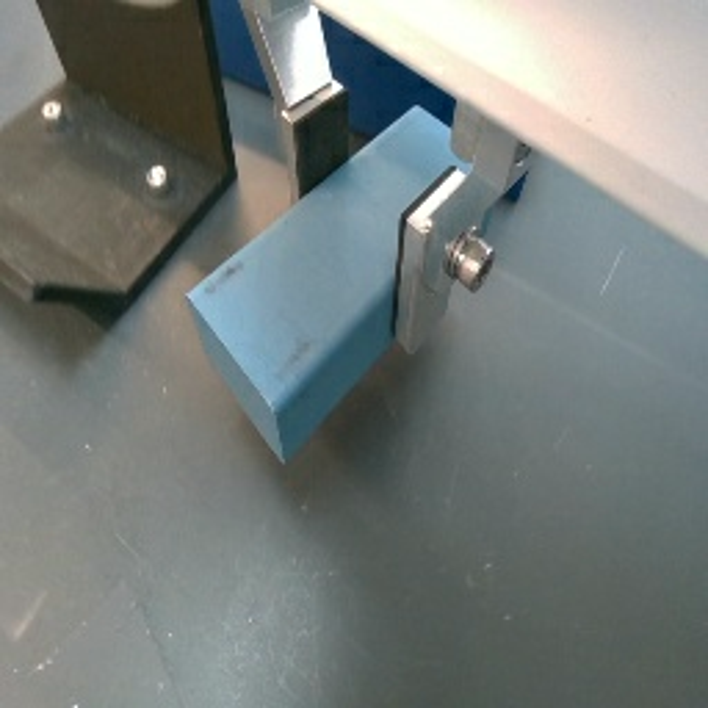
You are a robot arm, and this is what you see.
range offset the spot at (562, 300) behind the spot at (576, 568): 50 millimeters.
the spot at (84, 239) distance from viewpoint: 195 millimeters.
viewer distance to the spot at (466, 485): 158 millimeters.
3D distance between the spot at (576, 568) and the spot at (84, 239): 225 millimeters.
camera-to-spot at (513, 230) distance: 214 millimeters.
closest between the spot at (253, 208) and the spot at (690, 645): The spot at (690, 645).
